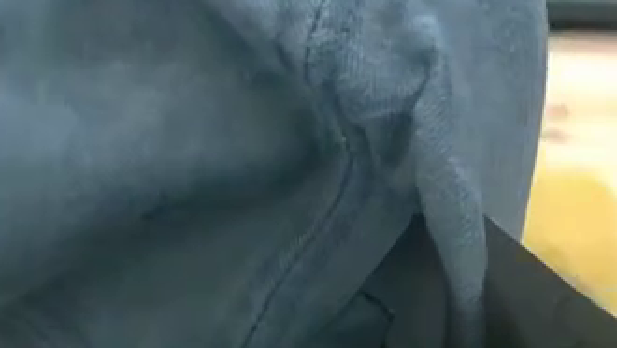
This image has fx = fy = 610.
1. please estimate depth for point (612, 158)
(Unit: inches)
Maybe 14.2 in.
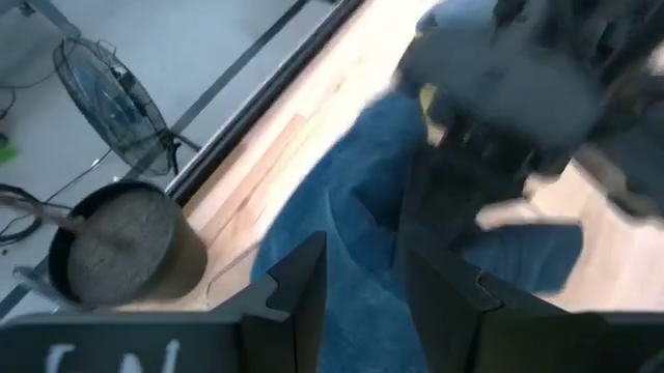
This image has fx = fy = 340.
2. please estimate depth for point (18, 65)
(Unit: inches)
Maybe 81.2 in.
